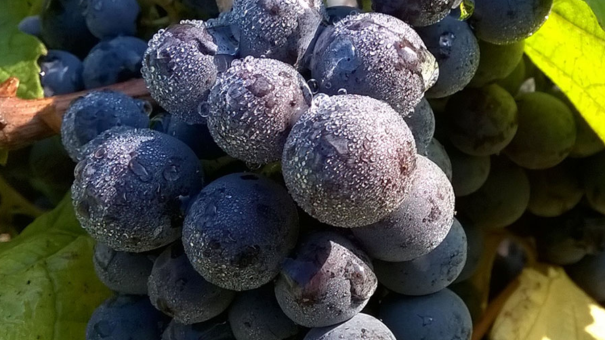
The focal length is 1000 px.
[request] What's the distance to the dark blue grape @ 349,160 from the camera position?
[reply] I'd estimate 0.109 m.
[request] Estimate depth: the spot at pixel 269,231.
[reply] I'd say 0.121 m.
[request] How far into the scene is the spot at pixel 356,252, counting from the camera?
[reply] Approximately 0.126 m.
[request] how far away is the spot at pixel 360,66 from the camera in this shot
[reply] Looks like 0.119 m.
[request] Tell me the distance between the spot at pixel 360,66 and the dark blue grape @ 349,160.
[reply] Around 0.015 m.
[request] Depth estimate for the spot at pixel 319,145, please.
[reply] I'd say 0.110 m.
